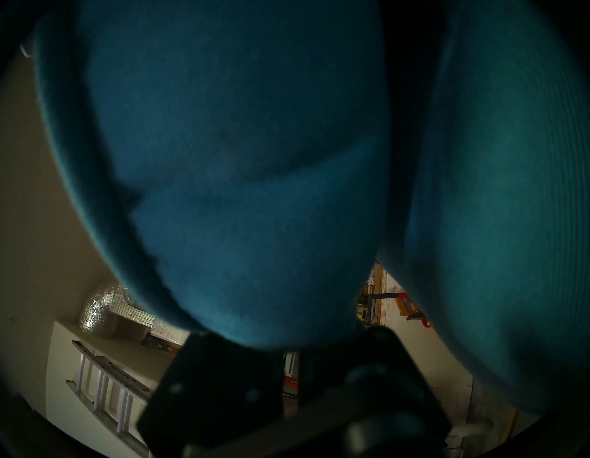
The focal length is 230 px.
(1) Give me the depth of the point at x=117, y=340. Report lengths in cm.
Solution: The camera is 180.1 cm from the point at x=117, y=340.
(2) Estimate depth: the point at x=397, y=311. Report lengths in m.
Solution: Roughly 1.236 m.
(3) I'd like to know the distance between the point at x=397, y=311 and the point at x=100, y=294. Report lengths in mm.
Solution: It's about 2460 mm.
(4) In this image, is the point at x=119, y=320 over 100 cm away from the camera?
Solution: Yes
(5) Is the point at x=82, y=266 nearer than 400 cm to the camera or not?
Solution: Yes
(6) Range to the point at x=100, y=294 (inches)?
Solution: 70.8 in from the camera.
